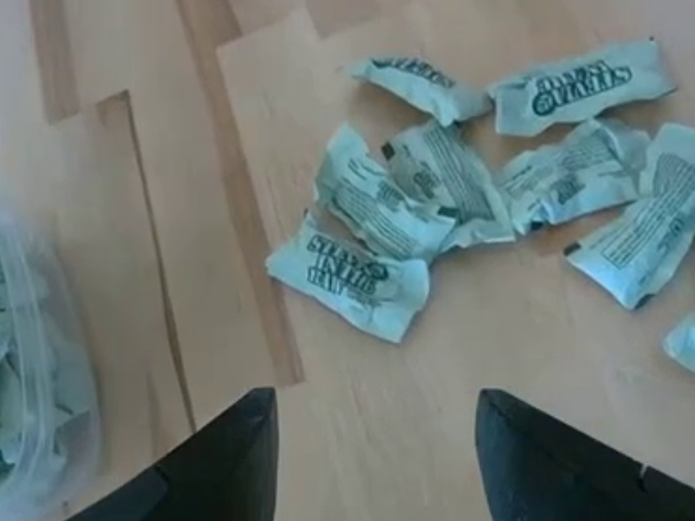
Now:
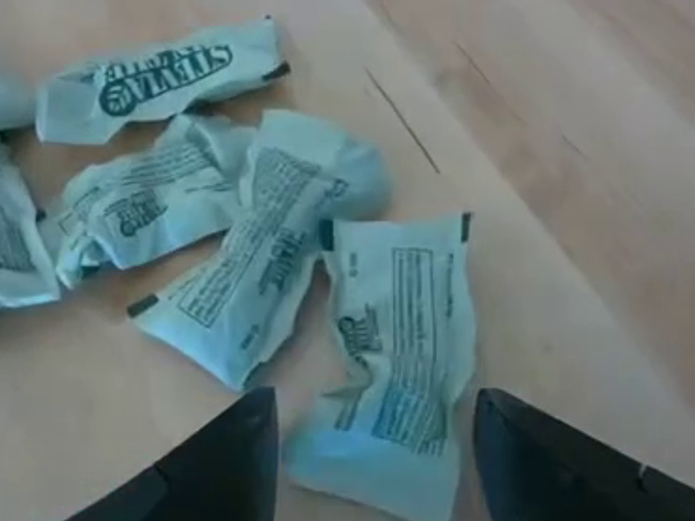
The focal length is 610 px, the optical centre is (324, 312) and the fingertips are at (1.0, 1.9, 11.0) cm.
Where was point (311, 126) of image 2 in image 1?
out of view
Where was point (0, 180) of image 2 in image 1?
[467, 156]
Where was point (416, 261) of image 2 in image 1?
out of view
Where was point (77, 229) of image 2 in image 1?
[528, 196]
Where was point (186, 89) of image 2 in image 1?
[592, 98]
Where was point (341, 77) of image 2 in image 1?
out of view
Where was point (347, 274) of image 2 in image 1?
out of view
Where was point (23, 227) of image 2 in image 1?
[485, 190]
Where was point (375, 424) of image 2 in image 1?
out of view
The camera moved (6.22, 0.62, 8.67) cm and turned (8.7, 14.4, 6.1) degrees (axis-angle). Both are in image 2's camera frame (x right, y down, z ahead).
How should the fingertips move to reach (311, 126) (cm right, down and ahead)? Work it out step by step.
Match in image 1: out of view, so can't triangulate
Estimated depth ≈ 12.6 cm
Right of the camera = (x − centre x) × depth ÷ focal length = (311 − 324) × 12.6 ÷ 610 = -0.3 cm
Down from the camera = (y − centre y) × depth ÷ focal length = (126 − 312) × 12.6 ÷ 610 = -3.8 cm
From the fingertips = (right, down, depth) − fingertips = (-0.3, -3.8, 12.6) − (1.0, 1.9, 11.0) = (-1.3, -5.7, 1.6) cm
If I closed now, would that point be between the fingertips? no
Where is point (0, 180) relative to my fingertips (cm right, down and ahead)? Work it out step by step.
Match in image 1: (467, 156)
Lens distortion: small
With the camera's turn undone = (467, 156) rotated by (-8.7, -14.4, -6.1) degrees = (298, 249)
Disparity in x = 298 − 0 = 298 px
Pixels from centre = 298 − 324 = -26 px
Depth = (focal length × move right − pixels from centre × move ahead) ÷ disparity = (610 × 6.22 − (-26) × 8.67) ÷ 298 = (3794.2 − (-225.42)) ÷ 298 = 4019.62 ÷ 298 = 13.5 cm
Right of the camera = (x − centre x) × depth ÷ focal length = (0 − 324) × 13.5 ÷ 610 = -7.2 cm
Down from the camera = (y − centre y) × depth ÷ focal length = (180 − 312) × 13.5 ÷ 610 = -2.9 cm
From the fingertips = (right, down, depth) − fingertips = (-7.2, -2.9, 13.5) − (1.0, 1.9, 11.0) = (-8.2, -4.8, 2.5) cm
If I closed now, would that point be between the fingertips? no
